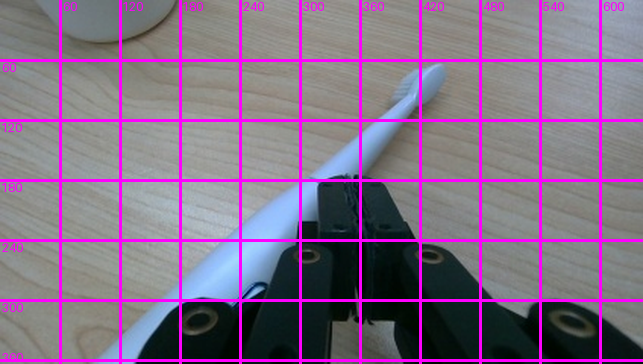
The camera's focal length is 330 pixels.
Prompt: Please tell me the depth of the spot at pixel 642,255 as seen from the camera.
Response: 11.3 centimeters

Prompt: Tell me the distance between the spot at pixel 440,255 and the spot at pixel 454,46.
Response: 13.6 centimeters

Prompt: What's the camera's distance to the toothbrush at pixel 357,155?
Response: 11.4 centimeters

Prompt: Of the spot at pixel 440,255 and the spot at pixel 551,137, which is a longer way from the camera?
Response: The spot at pixel 551,137

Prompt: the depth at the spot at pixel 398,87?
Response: 15.1 centimeters

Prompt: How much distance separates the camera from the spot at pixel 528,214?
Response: 12.2 centimeters

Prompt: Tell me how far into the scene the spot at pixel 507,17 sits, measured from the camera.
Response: 17.6 centimeters

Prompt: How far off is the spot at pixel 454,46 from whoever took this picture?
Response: 16.7 centimeters

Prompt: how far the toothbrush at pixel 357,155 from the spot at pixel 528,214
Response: 6.9 centimeters

